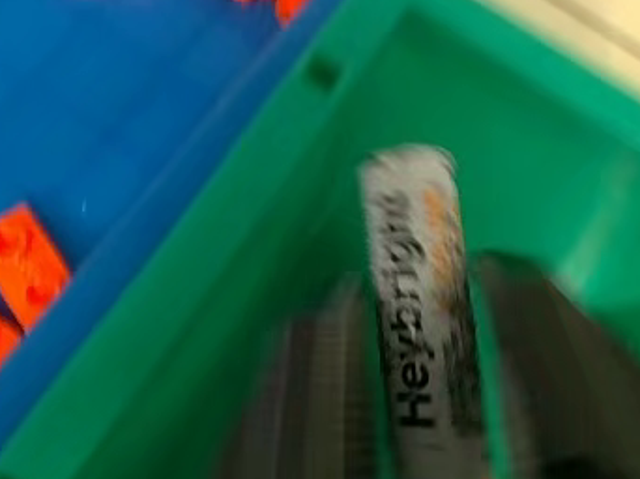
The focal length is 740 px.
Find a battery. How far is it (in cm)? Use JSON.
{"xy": [420, 324], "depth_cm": 10.2}
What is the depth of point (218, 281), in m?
0.12
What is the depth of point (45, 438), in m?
0.10
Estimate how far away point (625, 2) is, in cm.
26.0
